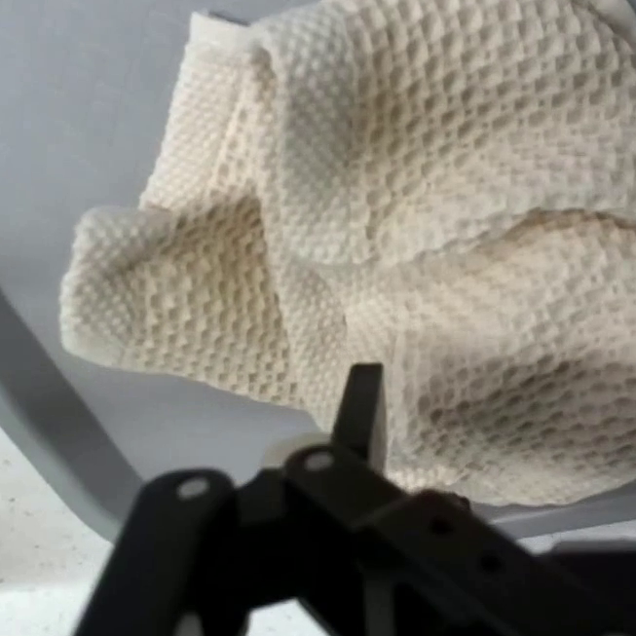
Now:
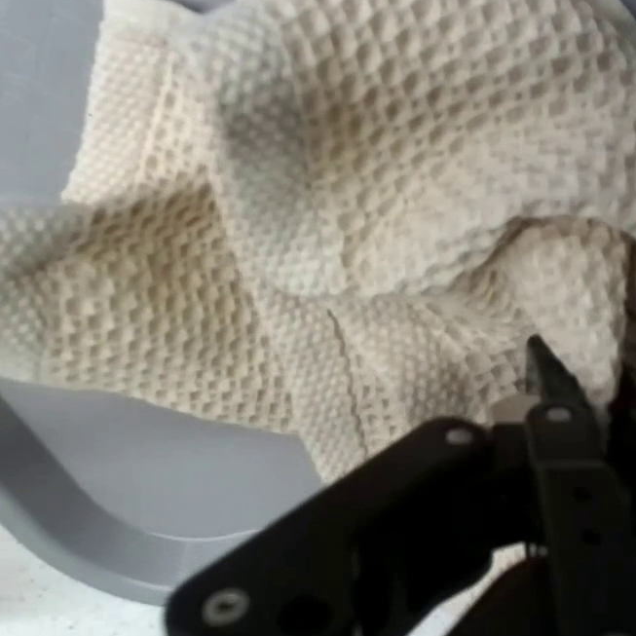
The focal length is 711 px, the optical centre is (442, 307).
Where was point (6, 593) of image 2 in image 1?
[48, 559]
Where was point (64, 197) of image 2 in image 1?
[143, 199]
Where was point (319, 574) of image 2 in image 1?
on the gripper
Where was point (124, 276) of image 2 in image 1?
[199, 273]
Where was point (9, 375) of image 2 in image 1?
[96, 360]
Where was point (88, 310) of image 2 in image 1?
[168, 304]
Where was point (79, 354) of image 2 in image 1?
[159, 342]
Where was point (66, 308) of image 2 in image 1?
[151, 302]
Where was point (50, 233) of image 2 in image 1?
[141, 238]
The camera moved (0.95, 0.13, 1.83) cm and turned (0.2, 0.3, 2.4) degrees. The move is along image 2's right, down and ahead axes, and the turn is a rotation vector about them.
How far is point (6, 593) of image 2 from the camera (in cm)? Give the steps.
Match in image 1: (48, 559)
Lens distortion: small
Without the rotation = (48, 559) rotated by (-0.2, -0.3, -2.4) degrees = (54, 579)
Shift in x = 54 − 6 = 48 px
Pixels from centre = 54 − 442 = -388 px
Depth = (focal length × move right − pixels from centre × move ahead) / shift = (711 × 0.95 − (-388) × 1.83) / 48 = (675.45 − (-710.04)) / 48 = 1385.49 / 48 = 28.9 cm
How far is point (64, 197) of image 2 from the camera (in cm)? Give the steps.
Match in image 1: (143, 199)
Lens distortion: small
Without the rotation = (143, 199) rotated by (-0.2, -0.3, -2.4) degrees = (135, 214)
Shift in x = 135 − 64 = 71 px
Pixels from centre = 135 − 442 = -307 px
Depth = (focal length × move right − pixels from centre × move ahead) / shift = (711 × 0.95 − (-307) × 1.83) / 71 = (675.45 − (-561.81)) / 71 = 1237.26 / 71 = 17.4 cm
